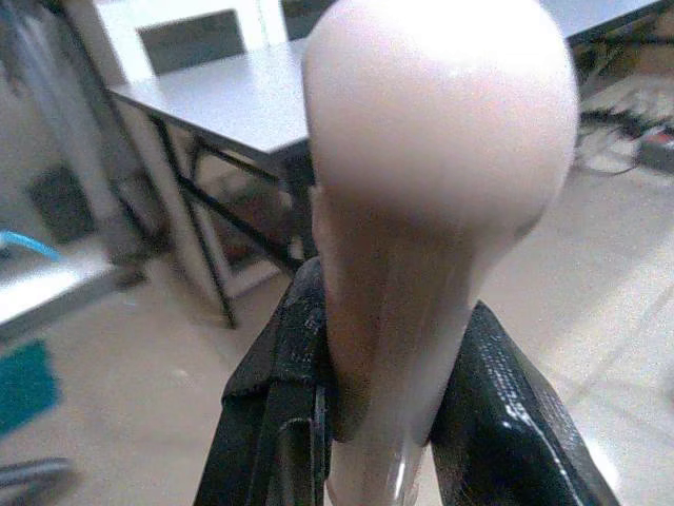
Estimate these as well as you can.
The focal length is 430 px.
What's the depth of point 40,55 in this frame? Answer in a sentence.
Along the camera's viewing axis, point 40,55 is 105.2 cm out.
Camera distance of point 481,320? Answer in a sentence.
Along the camera's viewing axis, point 481,320 is 7.1 cm out.
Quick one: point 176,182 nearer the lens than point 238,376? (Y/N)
N
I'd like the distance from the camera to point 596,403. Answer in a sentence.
Relative to the camera, point 596,403 sits at a depth of 87.5 cm.
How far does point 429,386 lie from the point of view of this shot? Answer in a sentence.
The depth of point 429,386 is 6.2 cm.
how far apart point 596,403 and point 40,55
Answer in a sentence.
The direct distance between point 596,403 and point 40,55 works out to 150.1 cm.
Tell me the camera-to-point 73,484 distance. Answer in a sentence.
Looking through the camera, point 73,484 is about 88.8 cm away.
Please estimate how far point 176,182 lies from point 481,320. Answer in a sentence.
The straight-line distance between point 176,182 and point 481,320 is 96.7 cm.
